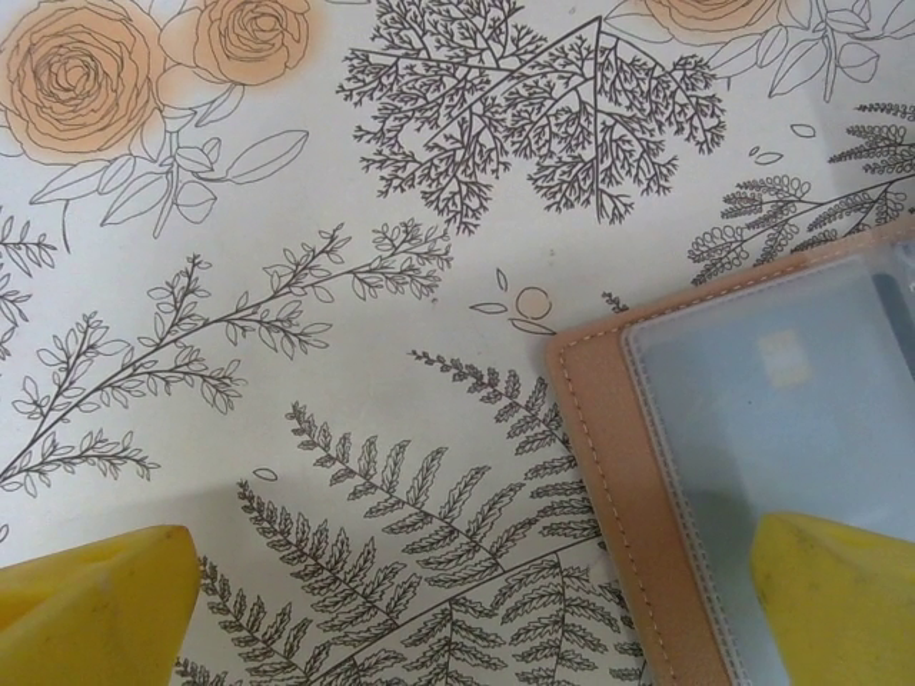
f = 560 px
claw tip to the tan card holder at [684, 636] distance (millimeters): 53
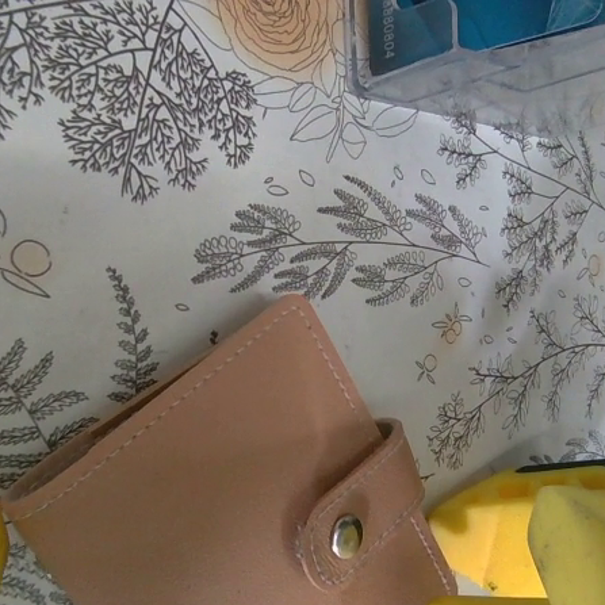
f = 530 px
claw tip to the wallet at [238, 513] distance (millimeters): 17
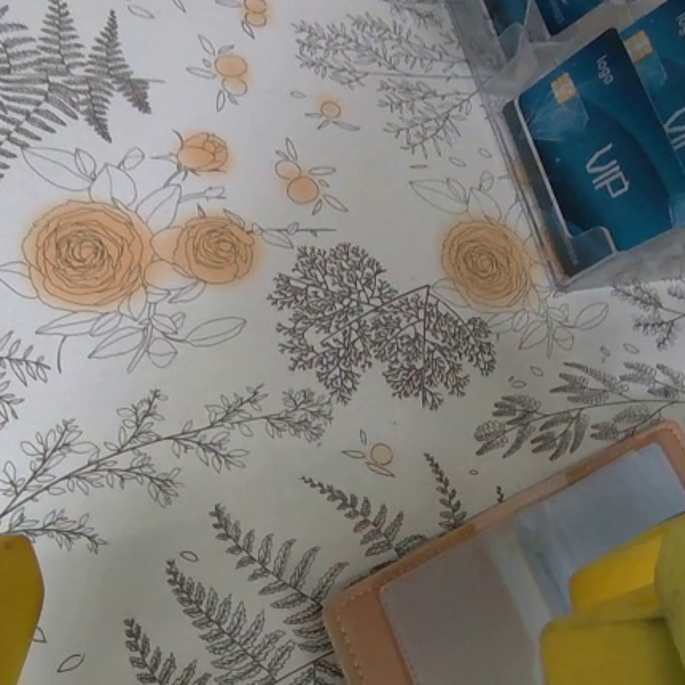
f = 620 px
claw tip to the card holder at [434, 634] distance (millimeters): 116
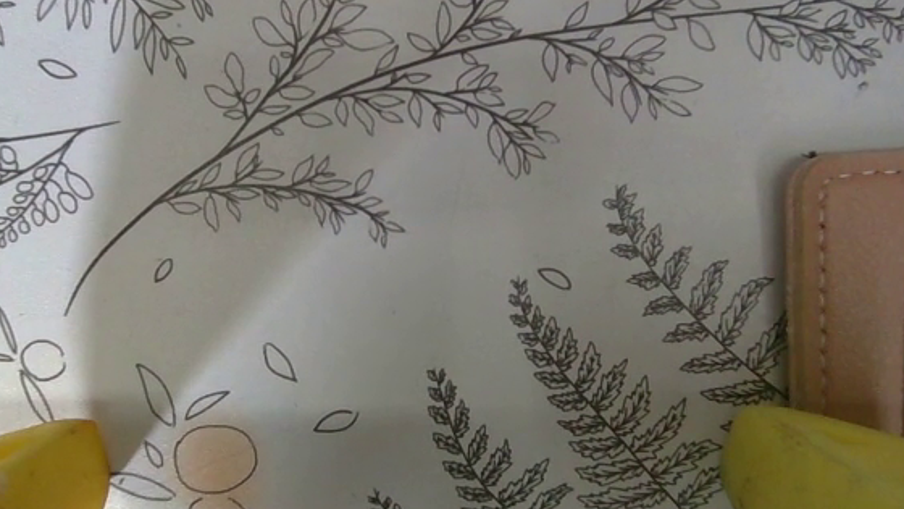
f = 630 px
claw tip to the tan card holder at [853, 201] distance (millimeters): 72
